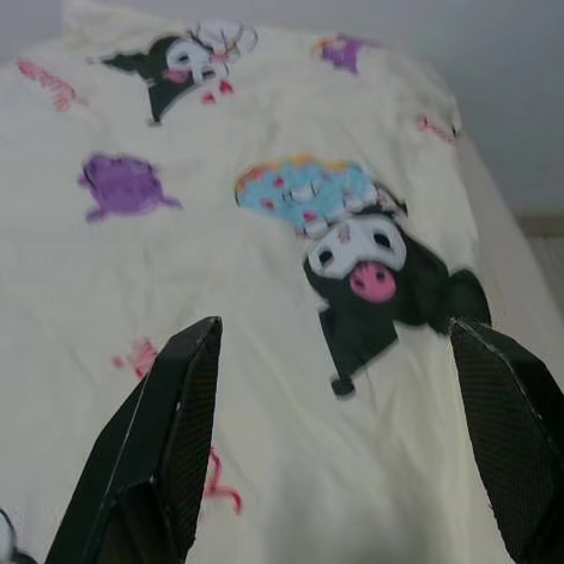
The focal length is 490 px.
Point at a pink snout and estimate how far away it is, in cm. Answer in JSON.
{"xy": [373, 283], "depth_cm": 43.0}
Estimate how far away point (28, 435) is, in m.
0.32
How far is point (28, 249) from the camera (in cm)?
44.1
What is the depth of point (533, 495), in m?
0.07
